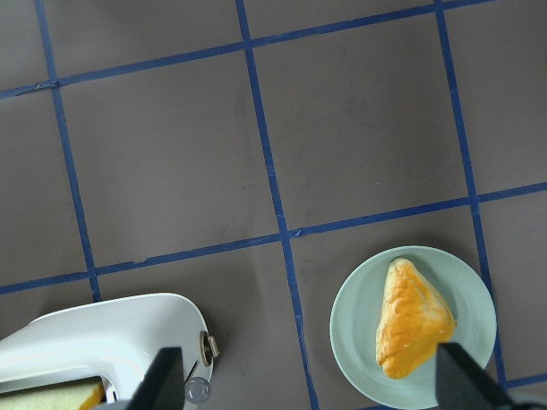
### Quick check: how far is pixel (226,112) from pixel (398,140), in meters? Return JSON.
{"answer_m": 0.213}

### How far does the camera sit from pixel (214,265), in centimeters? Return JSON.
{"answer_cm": 51.5}

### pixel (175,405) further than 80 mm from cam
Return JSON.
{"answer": true}

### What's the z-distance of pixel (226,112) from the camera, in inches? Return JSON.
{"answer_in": 19.8}

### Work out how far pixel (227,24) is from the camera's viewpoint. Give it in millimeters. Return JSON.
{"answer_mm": 497}

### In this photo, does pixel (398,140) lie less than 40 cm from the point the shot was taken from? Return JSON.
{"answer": false}

